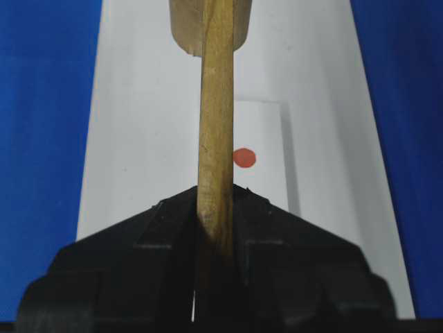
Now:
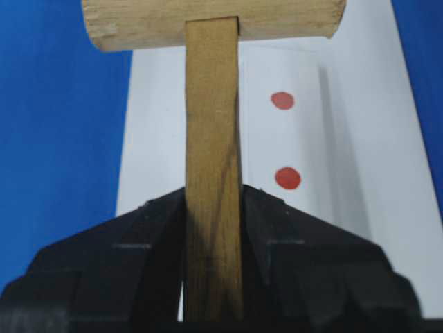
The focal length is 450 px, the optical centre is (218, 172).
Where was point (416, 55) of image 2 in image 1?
[383, 99]
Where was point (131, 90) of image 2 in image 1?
[90, 149]
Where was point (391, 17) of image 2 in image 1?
[357, 59]
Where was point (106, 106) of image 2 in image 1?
[65, 167]
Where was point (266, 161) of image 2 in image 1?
hidden
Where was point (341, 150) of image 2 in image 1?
[306, 206]
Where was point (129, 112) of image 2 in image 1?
[88, 173]
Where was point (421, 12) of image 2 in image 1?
[388, 51]
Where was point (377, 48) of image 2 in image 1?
[343, 93]
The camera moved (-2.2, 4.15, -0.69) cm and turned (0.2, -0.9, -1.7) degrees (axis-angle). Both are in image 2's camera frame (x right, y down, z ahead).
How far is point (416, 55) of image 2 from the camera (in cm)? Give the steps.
Match in image 1: (383, 99)
Lens distortion: small
Corrected for the turn = (383, 99) rotated by (-0.2, 0.9, 1.7) degrees = (393, 105)
Shift in y = 105 - 55 = 50 px
Pixels from centre = 105 - 172 = -67 px
Depth = (focal length × move down - pixels from centre × move ahead) / shift = (450 × 4.15 - (-67) × (-0.69)) / 50 = (1867.5 - 46.23) / 50 = 1821.27 / 50 = 36.4 cm
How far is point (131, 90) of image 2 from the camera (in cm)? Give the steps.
Match in image 1: (90, 149)
Lens distortion: small
Corrected for the turn = (90, 149) rotated by (-0.2, 0.9, 1.7) degrees = (98, 147)
Shift in y = 147 - 90 = 57 px
Pixels from centre = 147 - 172 = -25 px
Depth = (focal length × move down - pixels from centre × move ahead) / shift = (450 × 4.15 - (-25) × (-0.69)) / 57 = (1867.5 - 17.25) / 57 = 1850.25 / 57 = 32.5 cm
